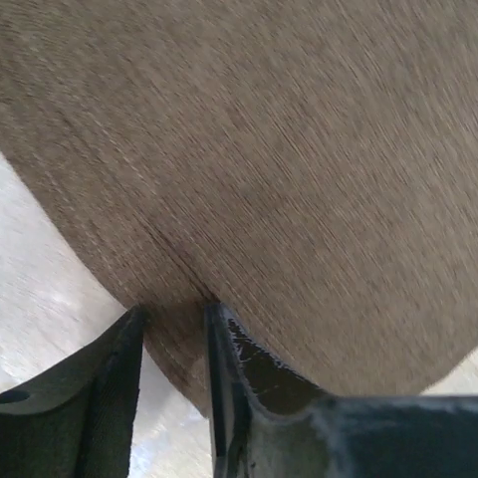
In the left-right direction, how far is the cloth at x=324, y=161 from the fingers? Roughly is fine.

right by 2 inches

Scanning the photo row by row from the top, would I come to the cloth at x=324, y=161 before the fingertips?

yes

